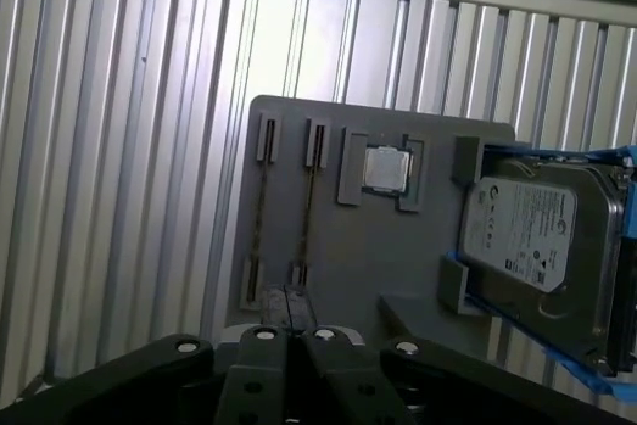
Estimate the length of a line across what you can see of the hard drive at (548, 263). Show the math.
Real size ≈ 10.8 cm
Endpoints: (548, 151), (548, 346)
Apparent size = 346 - 151 = 195 px
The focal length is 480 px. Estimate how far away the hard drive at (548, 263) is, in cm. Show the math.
Distance = focal length · real size / apparent size = 480 · 10.8 / 195 = 26.6 cm
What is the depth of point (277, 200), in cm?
36.9
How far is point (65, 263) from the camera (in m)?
0.376
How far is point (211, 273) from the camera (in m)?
0.377
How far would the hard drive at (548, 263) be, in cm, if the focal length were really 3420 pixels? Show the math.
Distance = focal length · real size / apparent size = 3420 · 10.8 / 195 = 189.4 cm
